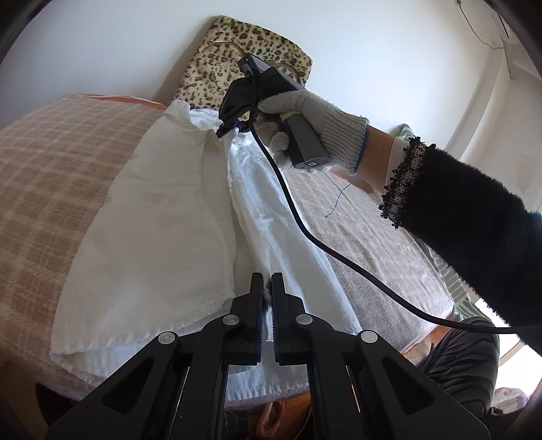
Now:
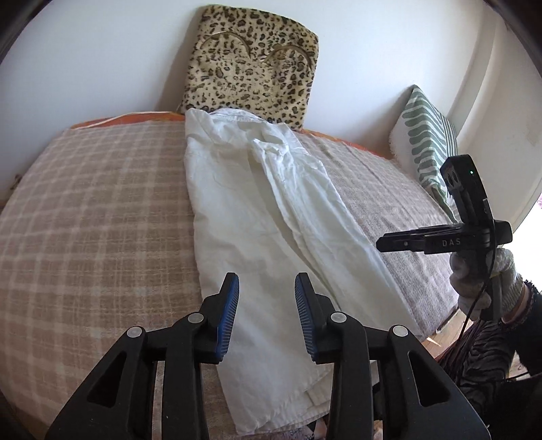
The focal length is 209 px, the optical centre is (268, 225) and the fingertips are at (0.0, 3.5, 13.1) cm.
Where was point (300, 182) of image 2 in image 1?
[249, 163]
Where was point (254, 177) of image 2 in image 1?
[204, 151]
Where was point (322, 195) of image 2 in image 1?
[268, 175]
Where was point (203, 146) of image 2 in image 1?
[170, 122]
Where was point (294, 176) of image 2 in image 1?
[245, 159]
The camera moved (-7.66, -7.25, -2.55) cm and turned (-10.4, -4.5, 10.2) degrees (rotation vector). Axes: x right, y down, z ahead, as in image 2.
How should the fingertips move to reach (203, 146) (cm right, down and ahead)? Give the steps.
Same point in image 1: (170, 122)
Lens distortion: too large to triangulate
Estimated depth ≈ 31.0 cm
Right of the camera ≈ -10.5 cm
Down from the camera ≈ -12.8 cm
From the fingertips = (right, down, depth) - fingertips = (-10.5, -12.8, 31.0) - (0.0, 3.5, 13.1) = (-10.5, -16.3, 17.9) cm
Between the fingers? no
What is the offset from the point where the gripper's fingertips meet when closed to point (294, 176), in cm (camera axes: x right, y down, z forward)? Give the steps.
Same point in image 1: (245, 159)
Lens distortion: small
With the camera's turn undone = (245, 159) rotated by (10.4, 4.5, -10.2) degrees = (245, 119)
Shift in y = 119 - 176 = -57 px
Pixels from centre = 119 - 225 = -106 px
Depth = (focal length * move down - pixels from centre * move ahead) / shift = (209 * (-7.25) - (-106) * (-2.55)) / (-57) = (-1515.25 - 270.3) / (-57) = -1785.55 / (-57) = 31.3 cm
Right of the camera ≈ 4.1 cm
Down from the camera ≈ -7.5 cm
From the fingertips = (right, down, depth) - fingertips = (4.1, -7.5, 31.3) - (0.0, 3.5, 13.1) = (4.1, -11.0, 18.2) cm
Between the fingers? no
